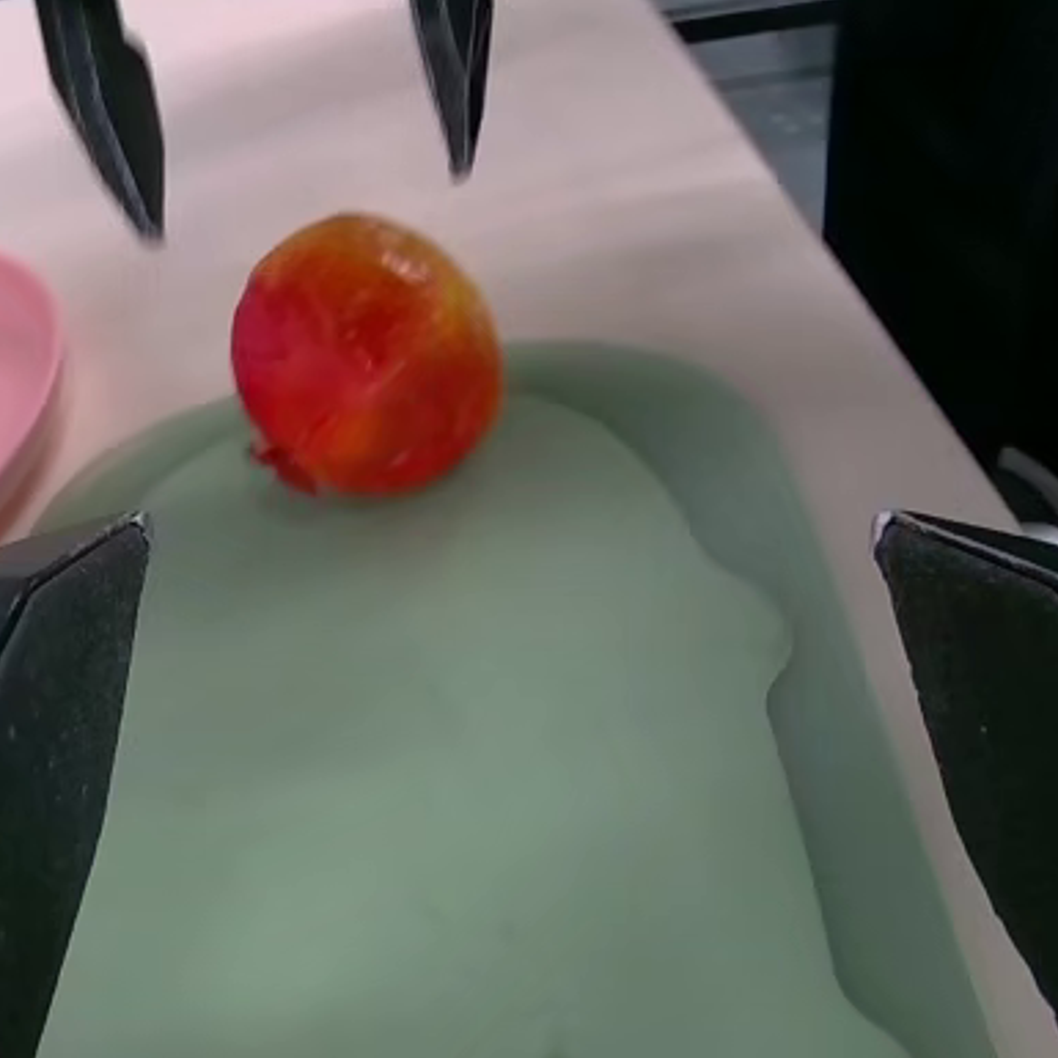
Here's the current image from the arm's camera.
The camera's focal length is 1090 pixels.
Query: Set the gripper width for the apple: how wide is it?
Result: about 6.5 cm
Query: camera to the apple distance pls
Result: about 24.6 cm
